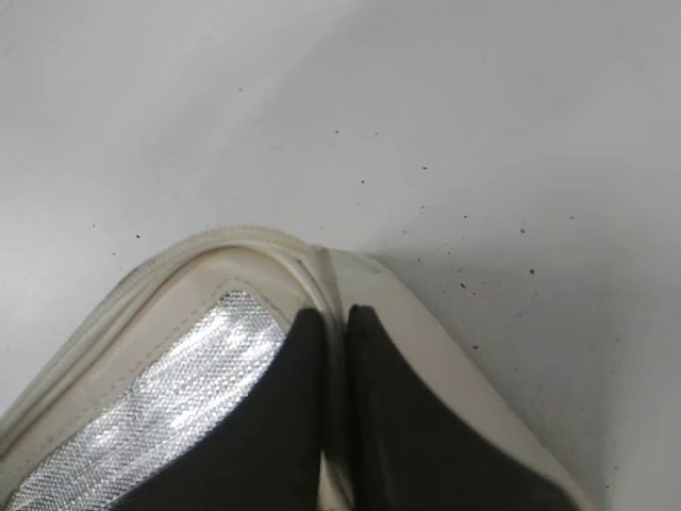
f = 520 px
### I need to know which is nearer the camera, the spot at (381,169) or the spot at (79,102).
The spot at (381,169).

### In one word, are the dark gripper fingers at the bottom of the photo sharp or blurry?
Blurry

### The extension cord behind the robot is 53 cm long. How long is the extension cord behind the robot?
The extension cord is 53 cm long.

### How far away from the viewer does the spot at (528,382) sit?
9.1 inches.

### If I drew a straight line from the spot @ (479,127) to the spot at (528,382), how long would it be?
4.7 inches.

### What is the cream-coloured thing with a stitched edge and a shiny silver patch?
It looks like a soft item made of fabric or leather, possibly a shoe or a bag.

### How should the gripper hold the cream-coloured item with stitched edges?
Gently, by its raised edge

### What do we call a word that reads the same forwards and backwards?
A palindrome

